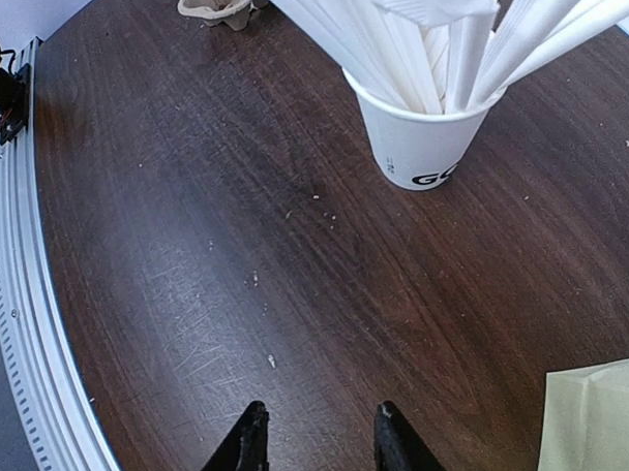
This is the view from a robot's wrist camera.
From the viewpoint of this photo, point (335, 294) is 240 millimeters away.
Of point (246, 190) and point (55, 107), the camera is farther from point (55, 107).
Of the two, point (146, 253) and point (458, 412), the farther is point (146, 253).
